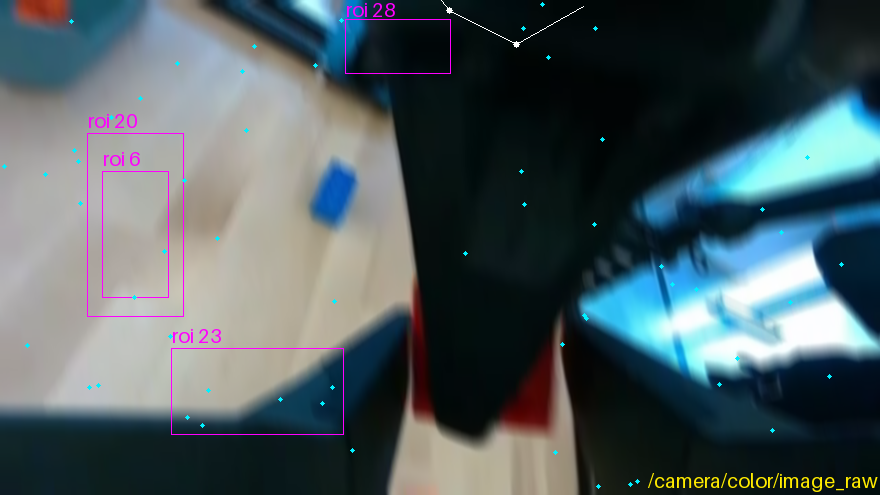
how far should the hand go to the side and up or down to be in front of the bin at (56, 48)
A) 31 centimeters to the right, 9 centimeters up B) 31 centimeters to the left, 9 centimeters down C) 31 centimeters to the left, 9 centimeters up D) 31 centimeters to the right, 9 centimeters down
C) 31 centimeters to the left, 9 centimeters up

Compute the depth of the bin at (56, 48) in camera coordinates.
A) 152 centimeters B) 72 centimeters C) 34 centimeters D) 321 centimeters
C) 34 centimeters

